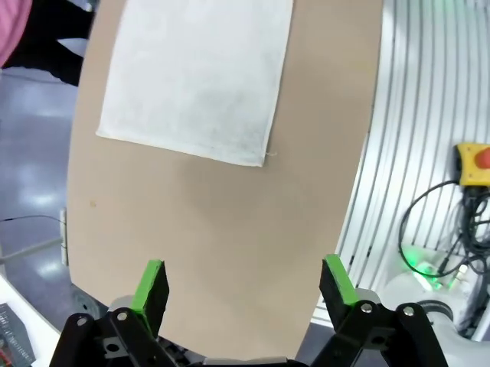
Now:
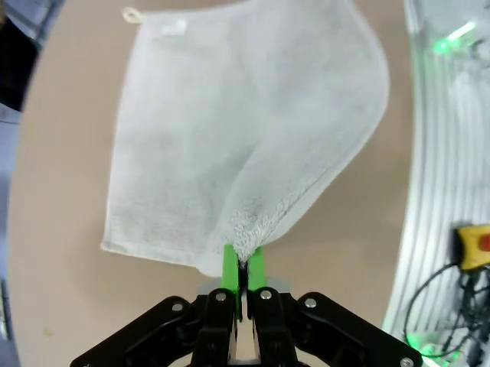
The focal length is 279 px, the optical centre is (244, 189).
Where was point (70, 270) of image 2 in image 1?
[116, 148]
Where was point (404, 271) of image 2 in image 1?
[399, 177]
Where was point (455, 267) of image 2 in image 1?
[457, 187]
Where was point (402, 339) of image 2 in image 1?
[397, 249]
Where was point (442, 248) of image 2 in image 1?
[440, 165]
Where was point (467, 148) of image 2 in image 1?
[469, 72]
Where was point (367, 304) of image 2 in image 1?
[335, 177]
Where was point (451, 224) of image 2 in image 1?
[451, 141]
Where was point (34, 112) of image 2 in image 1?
[96, 43]
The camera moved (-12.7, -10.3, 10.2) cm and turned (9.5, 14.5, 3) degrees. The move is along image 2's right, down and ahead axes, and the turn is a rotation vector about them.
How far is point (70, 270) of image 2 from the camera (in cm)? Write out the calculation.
In image 1: (116, 148)
Lens distortion: too large to triangulate
Depth by eye ≈ 33.7 cm
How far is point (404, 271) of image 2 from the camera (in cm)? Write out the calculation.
In image 1: (399, 177)
Lens distortion: too large to triangulate
Depth by eye ≈ 44.7 cm
